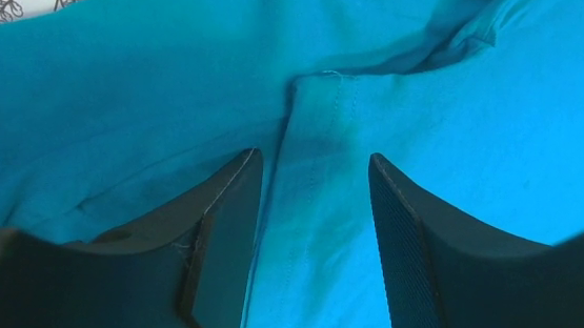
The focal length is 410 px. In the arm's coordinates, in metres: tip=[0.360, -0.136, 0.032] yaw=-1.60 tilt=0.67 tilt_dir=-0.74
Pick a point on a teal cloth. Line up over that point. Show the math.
Teal cloth: pixel (465, 33)
Going straight down, the gripper lands at: (303, 151)
Gap right in the picture ≈ 0.067 m
Gap up in the picture ≈ 0.040 m
Picture right, in the arm's axes = (cos(yaw), sin(yaw)) = (cos(-1.60), sin(-1.60)) = (-0.029, -1.000)
Picture up, in the arm's axes = (-sin(yaw), cos(yaw)) = (1.000, -0.029)
Move = gap right × picture right + gap up × picture up = 0.067 × (-0.029, -1.000) + 0.040 × (1.000, -0.029) = (0.038, -0.068) m
Target = tip + move = (0.360, -0.136) + (0.038, -0.068) = (0.398, -0.204) m
Distance to move = √(0.038² + (-0.068)²) = 0.078 m
Lined up to begin with (within 0.02 m)? 0.078 ≥ 0.02, so no
